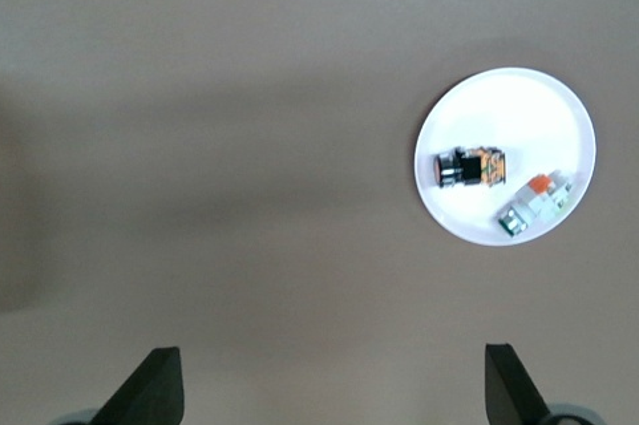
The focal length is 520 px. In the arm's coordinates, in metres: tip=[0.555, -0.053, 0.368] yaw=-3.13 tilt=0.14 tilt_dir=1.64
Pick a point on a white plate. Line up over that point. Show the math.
White plate: at (521, 112)
Spot straight below the gripper: (349, 134)
Offset right in the image: about 0.175 m
Offset up in the image: about 0.021 m
Image right, in the arm's axes = (cos(yaw), sin(yaw)) = (cos(-3.13), sin(-3.13)) = (-1.000, -0.012)
Image up, in the arm's axes = (-sin(yaw), cos(yaw)) = (0.012, -1.000)
Move = offset right * image right + offset up * image up = 0.175 * (-1.000, -0.012) + 0.021 * (0.012, -1.000) = (-0.175, -0.023) m
New position = tip + move = (0.555, -0.053) + (-0.175, -0.023) = (0.380, -0.076) m
Distance to move = sqrt((-0.175)^2 + (-0.023)^2) = 0.177 m
Lined up to begin with (within 0.02 m)? 0.177 >= 0.02, so no
